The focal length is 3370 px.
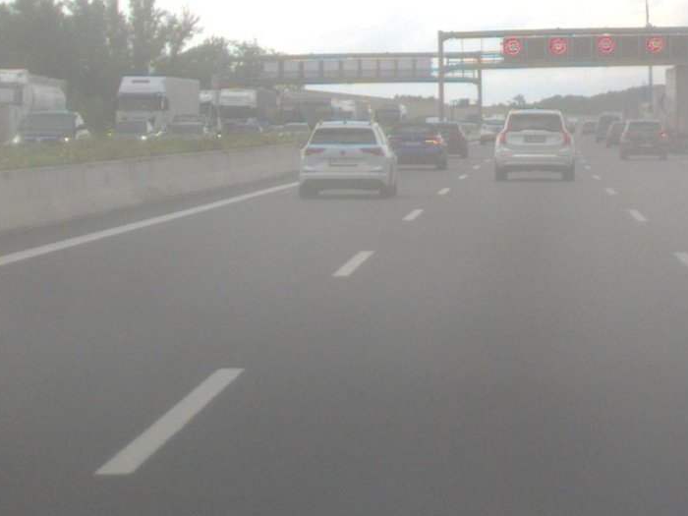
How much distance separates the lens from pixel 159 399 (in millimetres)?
17875

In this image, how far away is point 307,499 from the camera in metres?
13.3

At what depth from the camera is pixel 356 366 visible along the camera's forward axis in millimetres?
20173

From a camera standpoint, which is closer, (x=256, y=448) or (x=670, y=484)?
(x=670, y=484)

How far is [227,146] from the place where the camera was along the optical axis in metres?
69.1

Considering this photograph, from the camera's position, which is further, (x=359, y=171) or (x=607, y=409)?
(x=359, y=171)

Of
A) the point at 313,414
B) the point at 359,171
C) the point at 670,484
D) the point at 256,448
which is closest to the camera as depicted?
the point at 670,484

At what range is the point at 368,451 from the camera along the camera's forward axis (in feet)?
49.8

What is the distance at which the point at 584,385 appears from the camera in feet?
61.8

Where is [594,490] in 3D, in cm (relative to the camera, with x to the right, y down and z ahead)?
(101, 94, 1361)

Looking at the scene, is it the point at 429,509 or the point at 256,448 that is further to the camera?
the point at 256,448

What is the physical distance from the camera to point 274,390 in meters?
18.9

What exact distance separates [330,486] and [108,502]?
40.3 inches

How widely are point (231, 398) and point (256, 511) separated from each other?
5.09 metres

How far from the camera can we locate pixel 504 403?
1784 cm

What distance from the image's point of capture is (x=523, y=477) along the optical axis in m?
14.0

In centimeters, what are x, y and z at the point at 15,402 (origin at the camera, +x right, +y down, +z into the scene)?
(-171, 74, 1776)

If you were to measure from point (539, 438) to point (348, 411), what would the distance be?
171cm

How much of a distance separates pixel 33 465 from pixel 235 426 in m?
2.26

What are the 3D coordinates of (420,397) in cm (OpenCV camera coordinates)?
(41, 74, 1799)

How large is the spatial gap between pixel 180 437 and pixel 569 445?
6.17 feet

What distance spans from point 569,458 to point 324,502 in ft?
5.93

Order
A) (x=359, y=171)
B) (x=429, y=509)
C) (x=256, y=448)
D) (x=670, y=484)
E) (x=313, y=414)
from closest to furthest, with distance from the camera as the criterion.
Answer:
(x=429, y=509), (x=670, y=484), (x=256, y=448), (x=313, y=414), (x=359, y=171)
